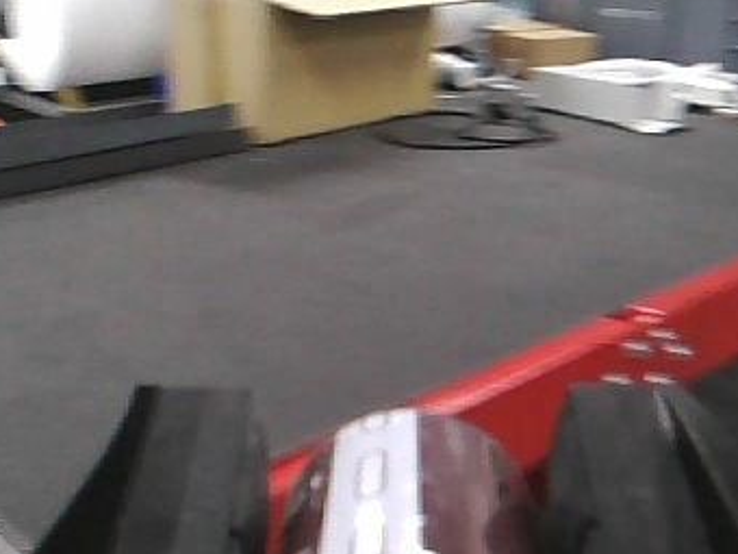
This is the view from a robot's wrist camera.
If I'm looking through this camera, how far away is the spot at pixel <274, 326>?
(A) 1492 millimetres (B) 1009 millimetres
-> B
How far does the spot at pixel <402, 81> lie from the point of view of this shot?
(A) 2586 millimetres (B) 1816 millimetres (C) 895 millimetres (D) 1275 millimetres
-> B
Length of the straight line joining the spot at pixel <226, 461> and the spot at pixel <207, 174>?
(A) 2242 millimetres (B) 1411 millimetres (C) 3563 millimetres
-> B
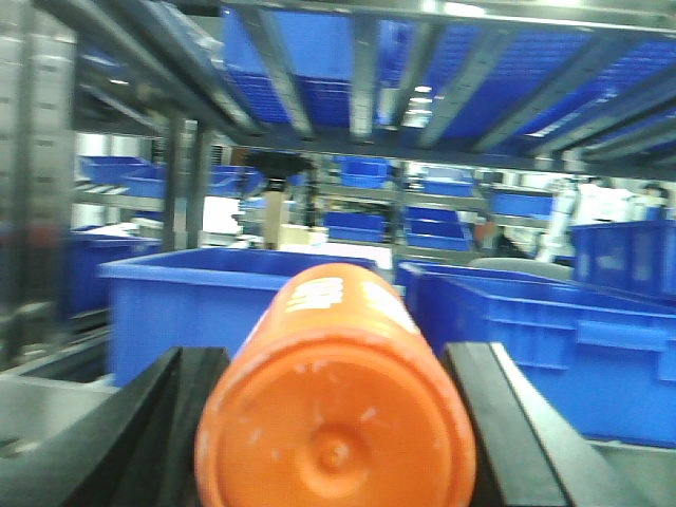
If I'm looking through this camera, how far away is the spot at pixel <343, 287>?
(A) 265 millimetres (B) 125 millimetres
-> B
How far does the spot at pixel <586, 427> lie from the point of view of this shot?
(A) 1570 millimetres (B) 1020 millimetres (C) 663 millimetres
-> C
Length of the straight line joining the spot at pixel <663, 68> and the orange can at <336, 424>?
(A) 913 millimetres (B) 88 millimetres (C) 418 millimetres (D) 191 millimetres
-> A
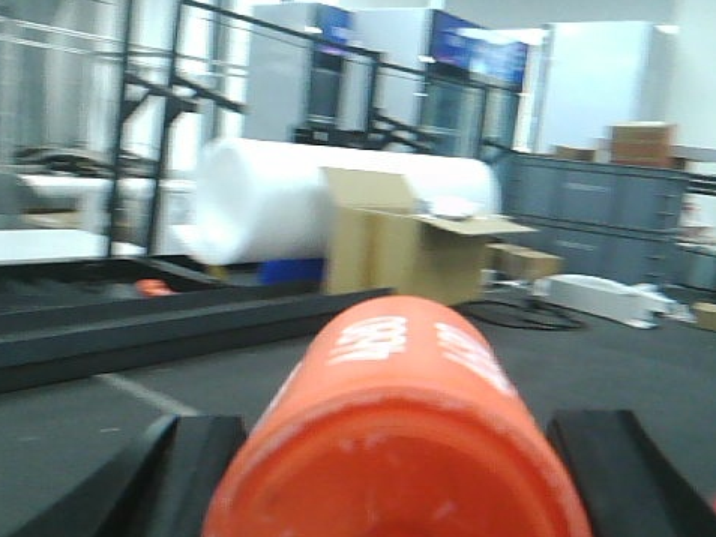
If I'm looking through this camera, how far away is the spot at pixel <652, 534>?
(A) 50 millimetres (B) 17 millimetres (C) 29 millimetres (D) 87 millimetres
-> D
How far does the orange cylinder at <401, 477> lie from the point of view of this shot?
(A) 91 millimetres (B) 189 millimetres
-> A
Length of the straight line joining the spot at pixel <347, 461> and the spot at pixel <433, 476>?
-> 11 millimetres
